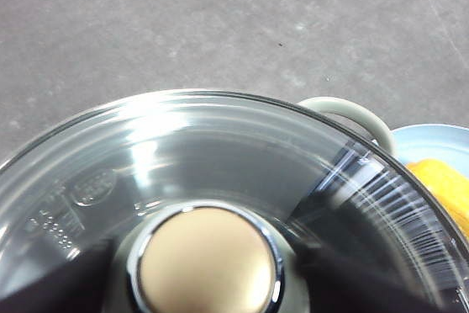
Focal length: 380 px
gripper advance to level with the plate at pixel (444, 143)	230 millimeters.
side shift to align with the plate	Right 222 millimeters.
wrist frame vert delta from the tool axis to the lid at pixel (135, 156)	Up 6 millimeters.
jaw tip to the corn distance	256 millimeters.
fingertips to the lid at pixel (135, 156) along approach axis	83 millimeters.
the lid at pixel (135, 156) lateral offset from jaws	Left 38 millimeters.
